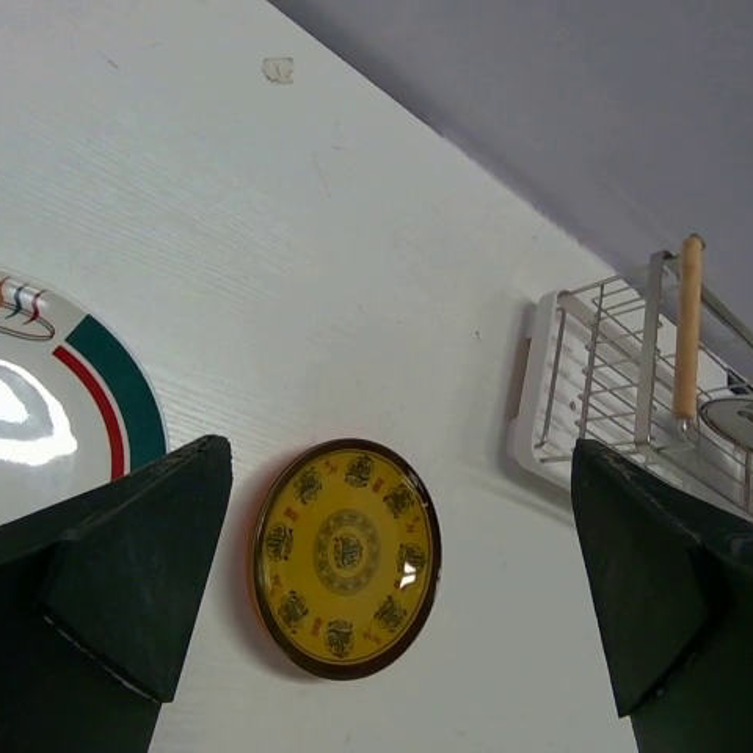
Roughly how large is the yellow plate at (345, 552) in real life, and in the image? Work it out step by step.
True span ~ 15.0 cm
Opposite edges: (345, 440), (345, 678)
Span in pixels = 678 - 440 = 238 px
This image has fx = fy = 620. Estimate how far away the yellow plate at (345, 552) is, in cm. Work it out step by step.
Distance from the camera = focal length * true span / span in pixels = 620 * 15.0 / 238 = 39.1 cm
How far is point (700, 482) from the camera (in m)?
0.725
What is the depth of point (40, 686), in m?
0.077
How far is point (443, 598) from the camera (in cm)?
47.3
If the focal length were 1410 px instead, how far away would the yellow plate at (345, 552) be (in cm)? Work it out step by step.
Distance from the camera = focal length * true span / span in pixels = 1410 * 15.0 / 238 = 88.9 cm
